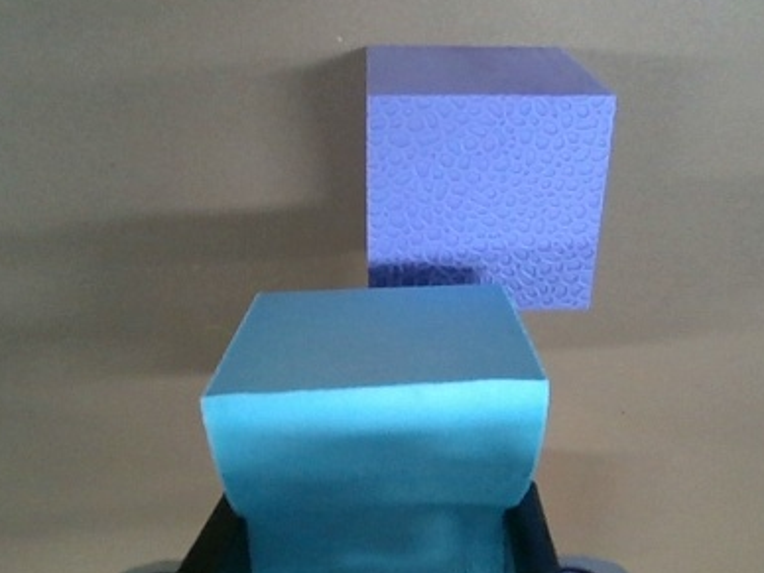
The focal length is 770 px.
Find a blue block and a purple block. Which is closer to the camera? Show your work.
Blue block: at (373, 434), depth ≈ 13.9 cm
Purple block: at (489, 172), depth ≈ 18.7 cm
Depths: 13.9 < 18.7
Closer to the camera: blue block
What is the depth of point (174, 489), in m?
0.309
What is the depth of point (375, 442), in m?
0.139
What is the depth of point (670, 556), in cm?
34.5
